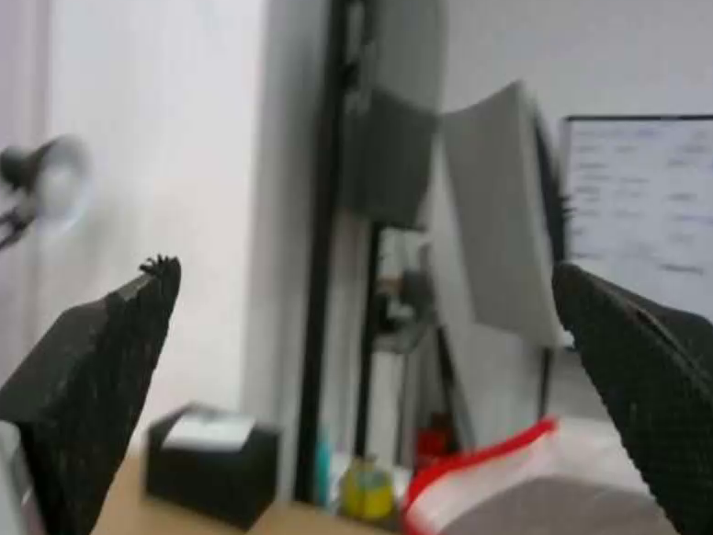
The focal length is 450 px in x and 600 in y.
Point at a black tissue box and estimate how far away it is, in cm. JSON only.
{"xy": [227, 485], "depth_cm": 70.8}
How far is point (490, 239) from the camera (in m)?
1.702
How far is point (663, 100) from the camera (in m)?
2.378
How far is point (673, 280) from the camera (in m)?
2.296
